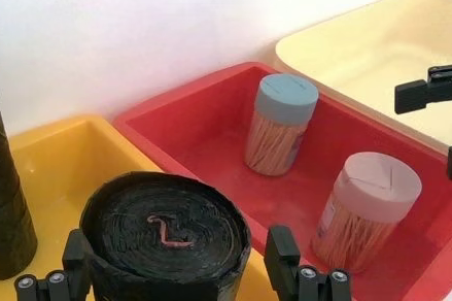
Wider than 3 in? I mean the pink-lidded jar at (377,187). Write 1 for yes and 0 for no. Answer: 0
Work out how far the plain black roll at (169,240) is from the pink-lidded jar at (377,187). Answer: The direct distance between the plain black roll at (169,240) and the pink-lidded jar at (377,187) works out to 7.7 in.
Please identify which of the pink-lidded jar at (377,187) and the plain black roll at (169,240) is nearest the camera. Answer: Depth-wise, of the pink-lidded jar at (377,187) and the plain black roll at (169,240), the nearer is the plain black roll.
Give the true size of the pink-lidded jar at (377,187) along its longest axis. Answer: Measured along its longest side, the pink-lidded jar at (377,187) is about 3.5 in.
